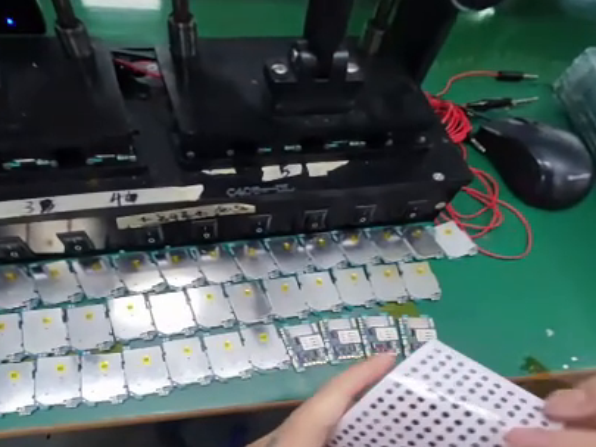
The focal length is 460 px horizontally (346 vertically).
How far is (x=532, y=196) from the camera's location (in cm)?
36.3

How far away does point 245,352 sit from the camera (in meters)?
0.241

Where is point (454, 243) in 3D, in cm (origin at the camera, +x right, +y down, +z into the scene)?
(10.6, 1.9, 32.3)

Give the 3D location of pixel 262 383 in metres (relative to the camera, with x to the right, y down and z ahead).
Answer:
(-0.020, 0.113, 0.231)

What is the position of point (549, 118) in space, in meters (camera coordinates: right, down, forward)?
(0.211, -0.109, 0.444)

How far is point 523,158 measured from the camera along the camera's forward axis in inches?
14.64

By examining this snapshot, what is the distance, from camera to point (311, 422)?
0.143m

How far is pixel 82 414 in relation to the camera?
20.7 cm

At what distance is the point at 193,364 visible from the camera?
0.232m

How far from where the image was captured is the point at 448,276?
303 mm

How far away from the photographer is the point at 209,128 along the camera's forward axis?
0.273 metres

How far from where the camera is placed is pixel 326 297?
10.82 inches
